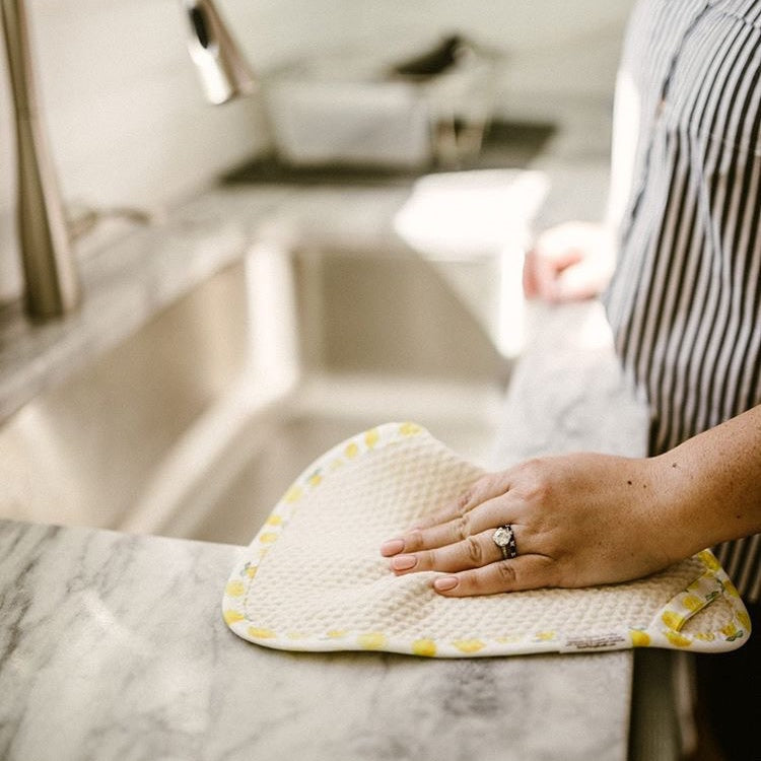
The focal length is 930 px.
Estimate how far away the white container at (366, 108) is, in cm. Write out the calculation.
Edges: (266, 119), (495, 100)
True size ≈ 38.6 cm
Size in pixels = sqrt((495 - 266)^2 + (119 - 100)^2) = 230 px
Depth = focal length * true size / size in pixels = 930 * 38.6 / 230 = 156.1 cm
